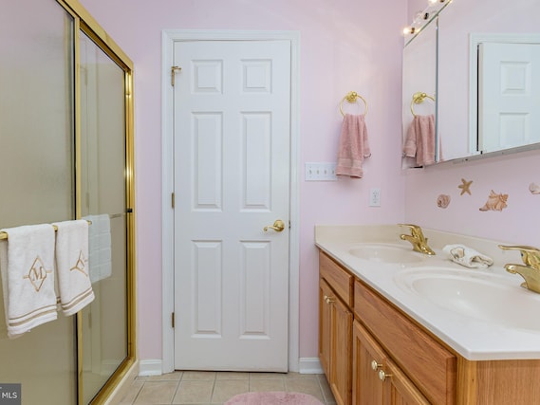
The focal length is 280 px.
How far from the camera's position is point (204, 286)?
1.83 m

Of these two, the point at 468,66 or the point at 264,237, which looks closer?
the point at 468,66

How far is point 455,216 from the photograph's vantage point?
1.49m

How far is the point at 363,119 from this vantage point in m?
1.83

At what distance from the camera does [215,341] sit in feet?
6.04

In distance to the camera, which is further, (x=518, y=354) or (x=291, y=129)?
(x=291, y=129)

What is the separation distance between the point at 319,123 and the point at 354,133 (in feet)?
0.78

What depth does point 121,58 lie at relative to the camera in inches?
64.3

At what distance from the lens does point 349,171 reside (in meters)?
1.79

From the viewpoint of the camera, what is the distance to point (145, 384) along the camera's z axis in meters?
1.72

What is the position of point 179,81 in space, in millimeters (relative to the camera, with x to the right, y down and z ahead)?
(-581, -780, 1799)

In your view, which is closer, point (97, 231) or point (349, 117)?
point (97, 231)

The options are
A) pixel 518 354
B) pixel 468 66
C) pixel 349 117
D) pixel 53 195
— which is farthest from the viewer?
pixel 349 117

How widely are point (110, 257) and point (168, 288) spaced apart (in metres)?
0.44

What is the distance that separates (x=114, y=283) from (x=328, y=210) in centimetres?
139

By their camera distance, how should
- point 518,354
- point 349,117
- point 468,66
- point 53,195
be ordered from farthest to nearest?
point 349,117 → point 468,66 → point 53,195 → point 518,354

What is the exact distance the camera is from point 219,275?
6.02 ft

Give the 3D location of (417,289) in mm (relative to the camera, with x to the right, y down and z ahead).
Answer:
(519, 309, 1025)

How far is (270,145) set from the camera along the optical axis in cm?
184

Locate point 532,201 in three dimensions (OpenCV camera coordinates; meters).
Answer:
(0.97, 0.00, 1.09)

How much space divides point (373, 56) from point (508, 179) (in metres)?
1.14

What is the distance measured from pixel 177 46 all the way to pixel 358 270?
1716 mm

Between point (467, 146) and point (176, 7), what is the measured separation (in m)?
1.85
